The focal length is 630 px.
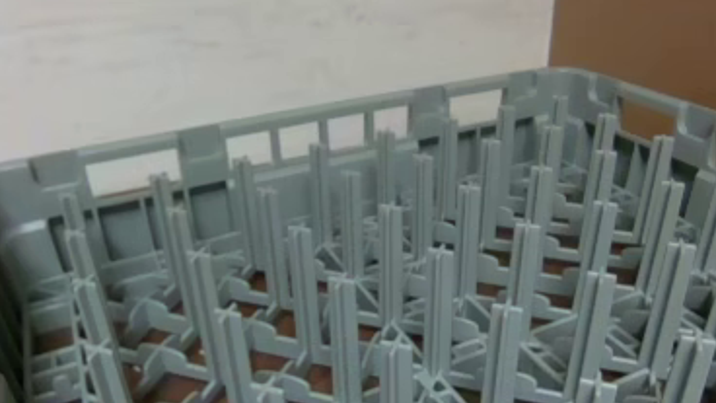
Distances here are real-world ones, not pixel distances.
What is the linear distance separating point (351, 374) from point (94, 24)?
389 mm

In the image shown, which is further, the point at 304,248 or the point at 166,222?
the point at 166,222

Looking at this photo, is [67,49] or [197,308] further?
[67,49]

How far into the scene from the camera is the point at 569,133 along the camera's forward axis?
0.55 meters

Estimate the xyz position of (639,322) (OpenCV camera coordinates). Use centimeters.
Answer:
(16.7, 7.1, 36.4)

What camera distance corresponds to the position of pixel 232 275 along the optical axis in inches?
17.51

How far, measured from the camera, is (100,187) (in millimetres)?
466

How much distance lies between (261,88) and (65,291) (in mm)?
273

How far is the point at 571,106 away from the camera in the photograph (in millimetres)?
546

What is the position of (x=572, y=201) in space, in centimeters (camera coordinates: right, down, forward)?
(17.8, 0.0, 51.8)

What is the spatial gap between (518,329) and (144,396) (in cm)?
20.2

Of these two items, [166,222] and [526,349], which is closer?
[526,349]

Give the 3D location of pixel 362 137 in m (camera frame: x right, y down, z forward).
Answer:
(0.004, -0.053, 0.534)

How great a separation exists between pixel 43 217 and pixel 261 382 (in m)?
0.20

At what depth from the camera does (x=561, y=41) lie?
69.2 centimetres

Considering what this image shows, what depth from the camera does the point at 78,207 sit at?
0.43m

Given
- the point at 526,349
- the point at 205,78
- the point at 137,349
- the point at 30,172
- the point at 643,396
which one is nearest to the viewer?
the point at 643,396

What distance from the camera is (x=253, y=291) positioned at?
0.43 metres

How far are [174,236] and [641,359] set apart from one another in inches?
11.10

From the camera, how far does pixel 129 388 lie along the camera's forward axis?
339mm

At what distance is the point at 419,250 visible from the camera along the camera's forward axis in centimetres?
45.0

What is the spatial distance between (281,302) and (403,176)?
15.9 centimetres

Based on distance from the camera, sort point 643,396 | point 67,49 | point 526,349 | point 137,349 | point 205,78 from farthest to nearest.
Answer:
point 205,78 > point 67,49 > point 137,349 > point 526,349 > point 643,396
